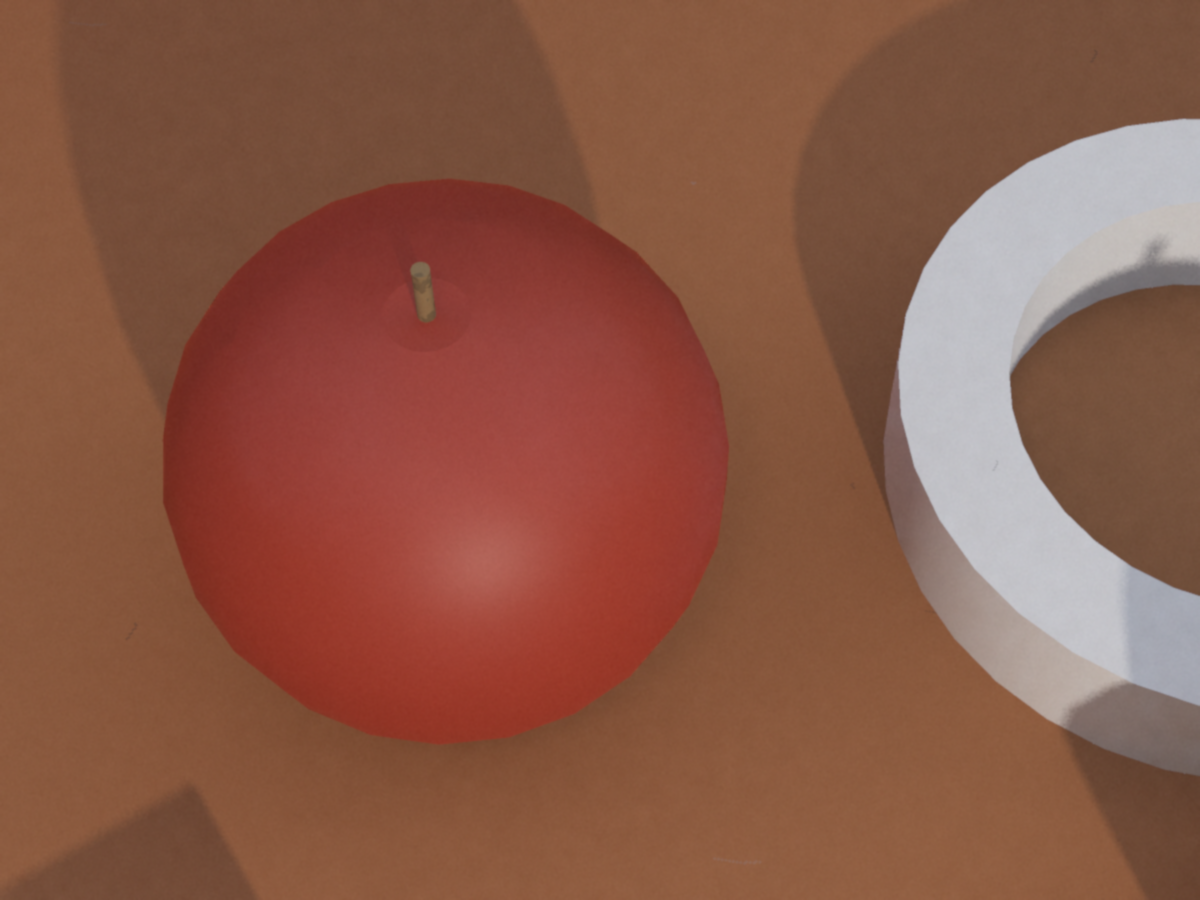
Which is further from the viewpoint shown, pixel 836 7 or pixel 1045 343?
pixel 836 7

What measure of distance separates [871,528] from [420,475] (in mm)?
103

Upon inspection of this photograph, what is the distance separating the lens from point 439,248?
29.7cm

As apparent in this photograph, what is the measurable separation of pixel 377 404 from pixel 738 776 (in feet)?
0.302

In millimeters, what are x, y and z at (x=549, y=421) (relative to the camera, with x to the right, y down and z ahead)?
(-7, -4, 287)

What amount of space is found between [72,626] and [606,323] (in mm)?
112

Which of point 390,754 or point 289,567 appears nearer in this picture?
point 289,567

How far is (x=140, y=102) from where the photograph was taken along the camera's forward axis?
408 mm

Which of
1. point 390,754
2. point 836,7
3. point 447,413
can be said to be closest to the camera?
point 447,413

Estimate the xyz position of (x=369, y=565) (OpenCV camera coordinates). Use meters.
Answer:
(-0.030, 0.015, 0.285)

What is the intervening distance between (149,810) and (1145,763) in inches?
6.05

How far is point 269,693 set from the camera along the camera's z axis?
0.346 m

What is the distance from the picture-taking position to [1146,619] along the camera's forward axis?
12.75 inches

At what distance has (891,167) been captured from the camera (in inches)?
15.67

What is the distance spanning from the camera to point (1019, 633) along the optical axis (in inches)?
12.95

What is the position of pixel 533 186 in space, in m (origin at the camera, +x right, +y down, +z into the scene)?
(-0.012, -0.048, 0.397)

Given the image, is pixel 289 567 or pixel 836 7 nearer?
pixel 289 567

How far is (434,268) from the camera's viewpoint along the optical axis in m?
0.295

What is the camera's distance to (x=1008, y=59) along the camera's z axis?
411mm

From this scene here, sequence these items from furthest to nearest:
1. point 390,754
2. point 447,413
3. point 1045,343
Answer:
point 1045,343
point 390,754
point 447,413

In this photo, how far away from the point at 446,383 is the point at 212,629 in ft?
0.285

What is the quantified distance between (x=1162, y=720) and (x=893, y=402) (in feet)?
0.219

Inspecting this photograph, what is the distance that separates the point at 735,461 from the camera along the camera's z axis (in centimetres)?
36.7
